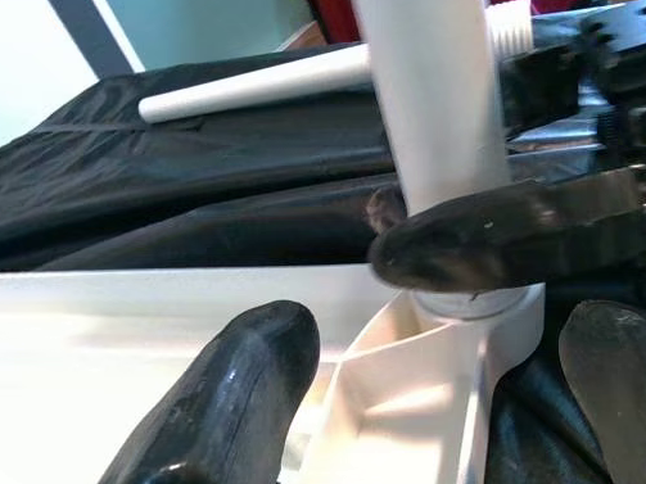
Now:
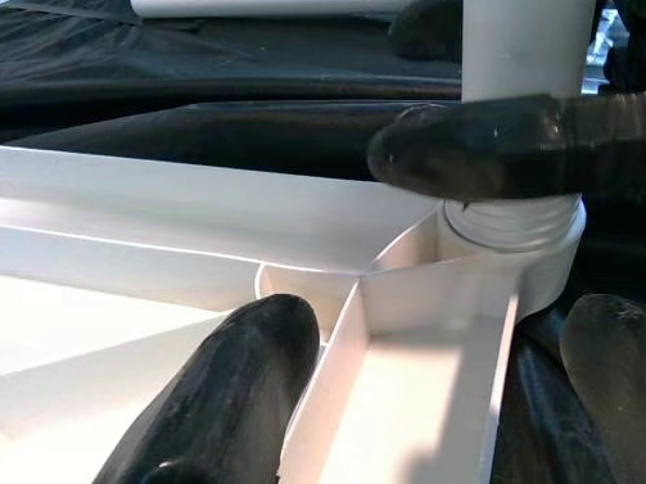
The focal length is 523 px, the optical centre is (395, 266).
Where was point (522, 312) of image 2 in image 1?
[499, 371]
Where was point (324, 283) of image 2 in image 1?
hidden
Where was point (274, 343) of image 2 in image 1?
on the gripper
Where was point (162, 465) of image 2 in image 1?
on the gripper
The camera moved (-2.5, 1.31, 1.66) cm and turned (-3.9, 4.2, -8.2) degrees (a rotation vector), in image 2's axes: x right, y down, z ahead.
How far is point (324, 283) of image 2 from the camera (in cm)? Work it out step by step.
Match in image 1: hidden, so can't triangulate
Depth ≈ 18.7 cm
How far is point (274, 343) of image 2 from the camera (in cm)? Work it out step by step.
Match in image 1: it moves with the camera, so can't triangulate
Depth ≈ 8.1 cm
